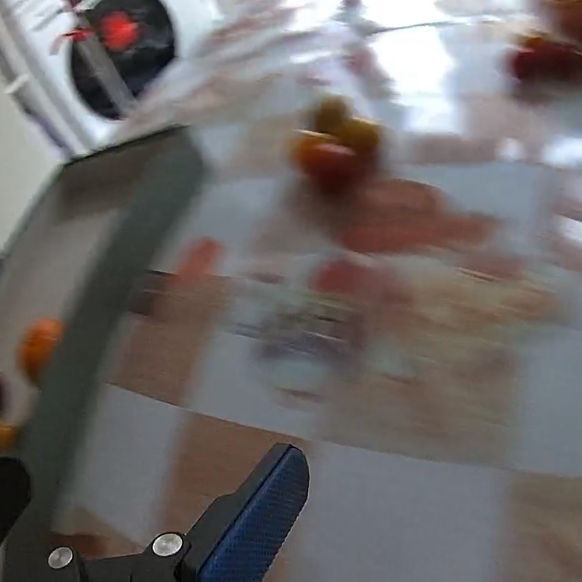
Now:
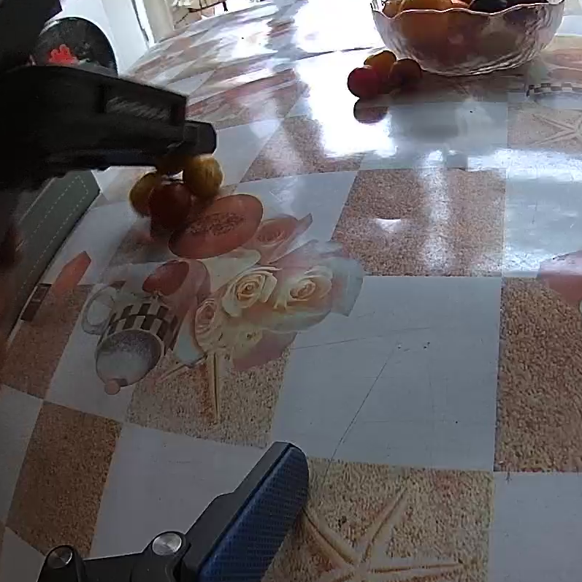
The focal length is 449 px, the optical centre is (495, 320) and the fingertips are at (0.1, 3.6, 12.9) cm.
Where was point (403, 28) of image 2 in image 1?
[565, 13]
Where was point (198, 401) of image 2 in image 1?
[420, 421]
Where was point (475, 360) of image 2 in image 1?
out of view
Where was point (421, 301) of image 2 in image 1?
out of view
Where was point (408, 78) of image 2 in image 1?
[563, 63]
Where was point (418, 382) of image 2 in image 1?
out of view
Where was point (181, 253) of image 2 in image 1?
[353, 246]
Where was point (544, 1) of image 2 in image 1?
out of view
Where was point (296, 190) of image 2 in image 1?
[475, 181]
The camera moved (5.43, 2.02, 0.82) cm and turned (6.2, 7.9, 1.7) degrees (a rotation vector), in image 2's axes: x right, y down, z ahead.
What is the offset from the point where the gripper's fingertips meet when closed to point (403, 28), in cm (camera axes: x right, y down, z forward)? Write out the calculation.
In image 1: (565, 13)
Lens distortion: too large to triangulate
Depth ~ 21.4 cm
Right of the camera ~ -5.2 cm
Down from the camera ~ -16.7 cm
Offset = (right, down, depth) - fingertips = (-5.2, -16.7, 21.4) - (0.1, 3.6, 12.9) = (-5.3, -20.3, 8.5) cm
Between the fingers? no
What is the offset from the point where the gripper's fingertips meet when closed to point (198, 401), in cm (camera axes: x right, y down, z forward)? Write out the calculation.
In image 1: (420, 421)
Lens distortion: too large to triangulate
Depth ~ 12.3 cm
Right of the camera ~ -9.8 cm
Down from the camera ~ 2.7 cm
Offset = (right, down, depth) - fingertips = (-9.8, 2.7, 12.3) - (0.1, 3.6, 12.9) = (-9.9, -0.9, -0.6) cm
Between the fingers? no
